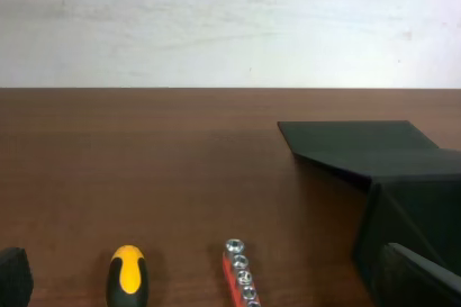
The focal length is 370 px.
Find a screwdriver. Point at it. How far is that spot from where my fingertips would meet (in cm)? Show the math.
Where the fingertips would meet: pixel (202, 265), depth ≈ 9.5 cm
Screwdriver: pixel (128, 288), depth ≈ 24.8 cm
Forward = object depth - fingertip depth = 24.8 - 9.5 = 15.3 cm
Right of the fingertips ≈ -5.2 cm
Down from the fingertips ≈ 7.0 cm
Distance = √(forward² + right² + down²) = √(15.3² + (-5.2)² + 7.0²) = 17.6 cm
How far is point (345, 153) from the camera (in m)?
0.46
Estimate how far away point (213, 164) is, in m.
0.43
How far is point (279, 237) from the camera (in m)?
0.34
